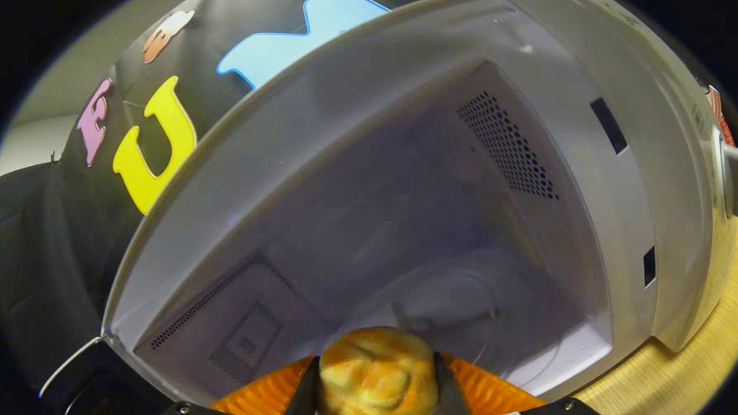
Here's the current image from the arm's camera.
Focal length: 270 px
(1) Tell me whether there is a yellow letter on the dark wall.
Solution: Yes, there is.
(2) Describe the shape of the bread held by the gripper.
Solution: It is roundish, with a bumpy top.
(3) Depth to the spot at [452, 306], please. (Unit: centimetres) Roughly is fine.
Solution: The camera is 19cm from the spot at [452, 306].
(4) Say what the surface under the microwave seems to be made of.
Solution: It seems to be made of light-coloured wood.
